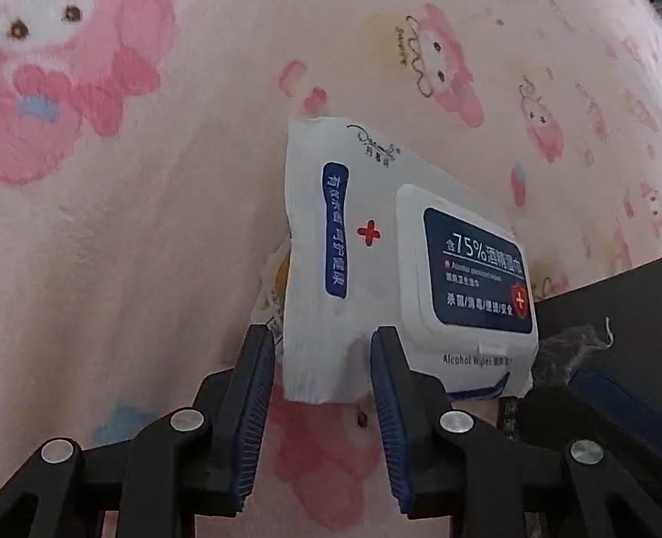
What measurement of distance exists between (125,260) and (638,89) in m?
0.832

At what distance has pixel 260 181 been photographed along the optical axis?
137 millimetres

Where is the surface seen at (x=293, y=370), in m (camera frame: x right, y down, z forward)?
(-0.010, 0.028, 0.116)

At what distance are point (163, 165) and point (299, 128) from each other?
1.88 inches

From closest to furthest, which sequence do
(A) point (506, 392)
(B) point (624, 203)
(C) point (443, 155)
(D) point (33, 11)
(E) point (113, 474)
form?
(E) point (113, 474) < (D) point (33, 11) < (A) point (506, 392) < (C) point (443, 155) < (B) point (624, 203)

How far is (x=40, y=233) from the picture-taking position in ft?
0.297

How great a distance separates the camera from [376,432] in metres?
0.149

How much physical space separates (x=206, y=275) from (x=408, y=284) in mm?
64

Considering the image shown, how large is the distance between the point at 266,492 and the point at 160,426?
2.18 inches

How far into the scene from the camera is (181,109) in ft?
0.402

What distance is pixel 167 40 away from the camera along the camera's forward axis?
12.2cm

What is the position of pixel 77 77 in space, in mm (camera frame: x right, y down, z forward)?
(-73, -54, 101)

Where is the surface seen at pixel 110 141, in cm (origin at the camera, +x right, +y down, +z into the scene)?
(-6.1, -3.4, 10.6)

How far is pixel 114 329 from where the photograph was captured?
0.100 m

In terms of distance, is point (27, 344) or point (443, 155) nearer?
point (27, 344)

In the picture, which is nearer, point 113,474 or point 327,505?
point 113,474

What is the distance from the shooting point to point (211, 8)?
13.5cm

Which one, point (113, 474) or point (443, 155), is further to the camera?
point (443, 155)

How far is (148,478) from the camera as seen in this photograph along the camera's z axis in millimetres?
63

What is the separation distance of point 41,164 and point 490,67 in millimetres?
296

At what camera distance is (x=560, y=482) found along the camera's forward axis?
66mm

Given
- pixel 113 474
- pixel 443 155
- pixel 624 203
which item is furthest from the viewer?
pixel 624 203

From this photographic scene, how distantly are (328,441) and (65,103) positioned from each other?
0.425 ft
